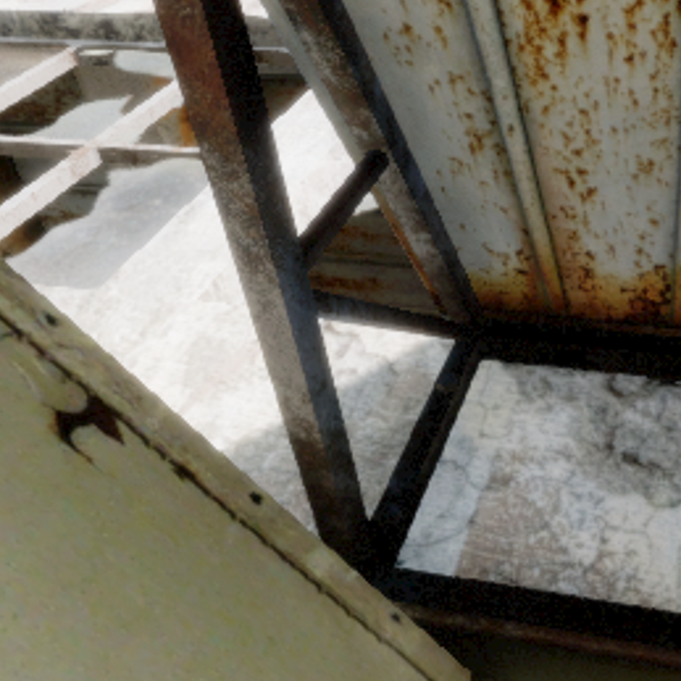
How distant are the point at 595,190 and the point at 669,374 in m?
0.70

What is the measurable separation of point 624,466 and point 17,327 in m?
1.27

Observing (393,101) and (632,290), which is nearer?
(393,101)

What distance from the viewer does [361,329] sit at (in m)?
2.47

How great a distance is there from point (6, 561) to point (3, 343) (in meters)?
0.28

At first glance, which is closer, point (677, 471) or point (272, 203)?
point (272, 203)

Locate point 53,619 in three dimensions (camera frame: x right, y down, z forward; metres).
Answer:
(-0.33, 0.34, 1.06)

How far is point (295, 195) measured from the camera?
3.29m

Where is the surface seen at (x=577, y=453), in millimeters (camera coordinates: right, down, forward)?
(563, 267, 1910)

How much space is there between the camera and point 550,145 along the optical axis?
1491 millimetres

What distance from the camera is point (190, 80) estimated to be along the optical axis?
1.07 metres

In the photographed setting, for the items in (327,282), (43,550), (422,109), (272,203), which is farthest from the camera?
(327,282)

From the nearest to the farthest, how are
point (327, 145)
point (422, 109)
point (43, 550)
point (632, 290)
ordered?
point (43, 550) → point (422, 109) → point (632, 290) → point (327, 145)

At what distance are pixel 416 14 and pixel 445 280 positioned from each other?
754mm

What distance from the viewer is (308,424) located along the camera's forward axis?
136cm

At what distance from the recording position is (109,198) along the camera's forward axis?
29.5 feet

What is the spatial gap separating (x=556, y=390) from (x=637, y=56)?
1040mm

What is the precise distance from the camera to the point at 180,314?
2697 millimetres

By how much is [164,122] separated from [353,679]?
5.31m

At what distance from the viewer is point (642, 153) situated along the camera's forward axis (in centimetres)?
143

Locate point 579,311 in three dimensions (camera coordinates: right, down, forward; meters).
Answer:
(0.62, -0.07, 2.10)

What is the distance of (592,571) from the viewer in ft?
5.34
